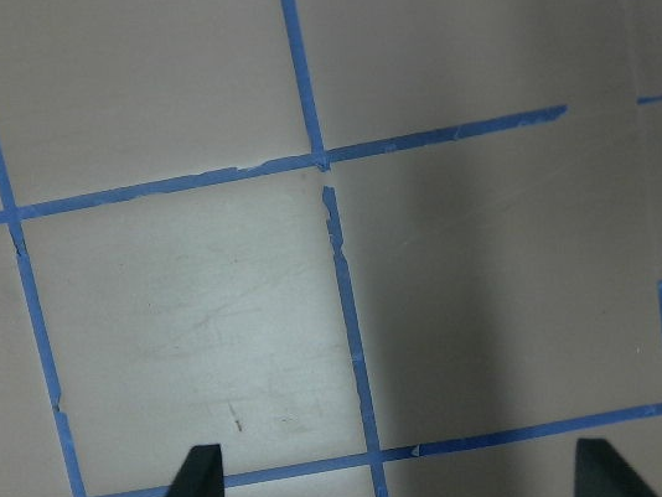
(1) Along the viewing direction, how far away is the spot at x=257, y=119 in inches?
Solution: 17.0
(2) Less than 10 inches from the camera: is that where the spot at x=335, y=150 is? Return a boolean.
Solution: False
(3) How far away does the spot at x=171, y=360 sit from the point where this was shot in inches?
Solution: 18.0
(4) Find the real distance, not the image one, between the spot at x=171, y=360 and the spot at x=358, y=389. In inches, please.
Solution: 5.9
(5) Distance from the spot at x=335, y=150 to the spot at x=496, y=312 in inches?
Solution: 6.9
